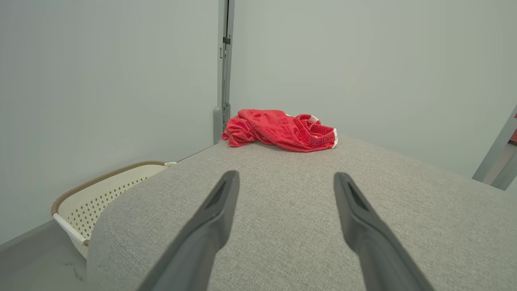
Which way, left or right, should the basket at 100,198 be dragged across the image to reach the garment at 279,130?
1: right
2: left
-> 1
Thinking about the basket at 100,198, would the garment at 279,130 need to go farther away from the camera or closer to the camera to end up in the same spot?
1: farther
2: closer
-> 1
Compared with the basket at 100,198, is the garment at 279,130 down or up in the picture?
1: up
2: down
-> 1
